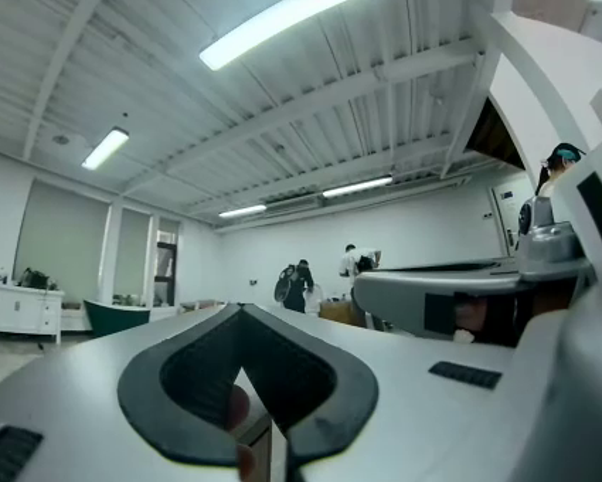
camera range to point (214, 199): 4.24 m
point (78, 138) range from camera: 1.41 m
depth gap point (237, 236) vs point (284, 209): 1.12 m
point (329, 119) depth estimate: 2.33 m
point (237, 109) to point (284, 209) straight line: 2.78 m
